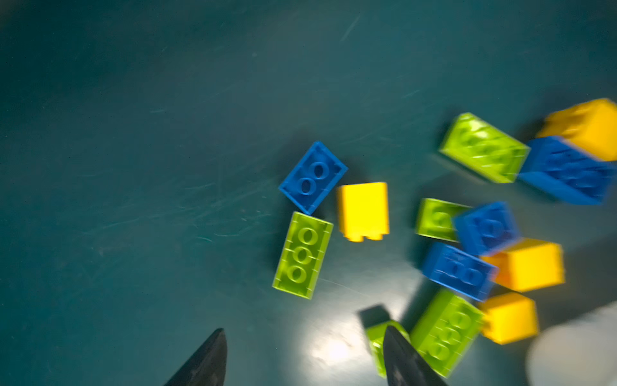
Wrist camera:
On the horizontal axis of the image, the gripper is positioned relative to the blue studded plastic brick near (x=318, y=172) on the left.
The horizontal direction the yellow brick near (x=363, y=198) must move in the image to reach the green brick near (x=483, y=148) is right.
